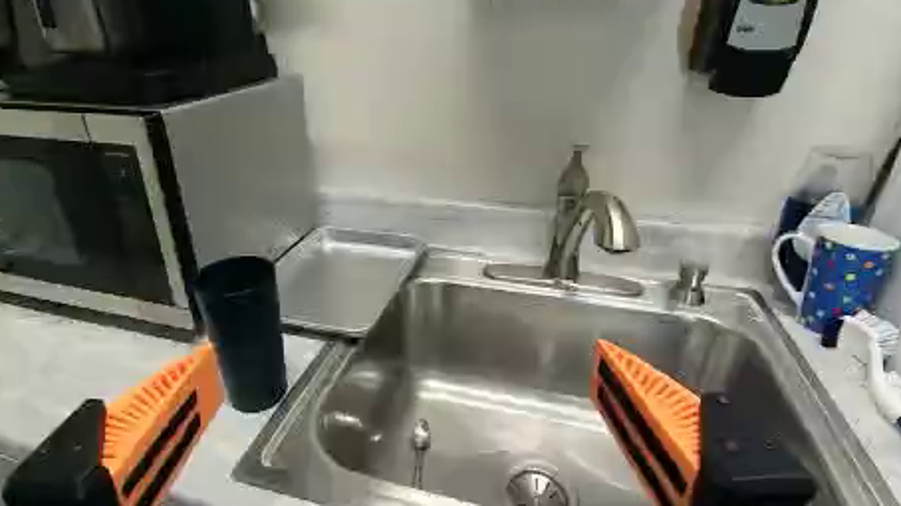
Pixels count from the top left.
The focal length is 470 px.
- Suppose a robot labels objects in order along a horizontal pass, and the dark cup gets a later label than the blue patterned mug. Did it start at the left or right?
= right
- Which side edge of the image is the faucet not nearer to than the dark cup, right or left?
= left
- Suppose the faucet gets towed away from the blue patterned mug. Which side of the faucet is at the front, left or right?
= left
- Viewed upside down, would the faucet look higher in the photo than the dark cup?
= no
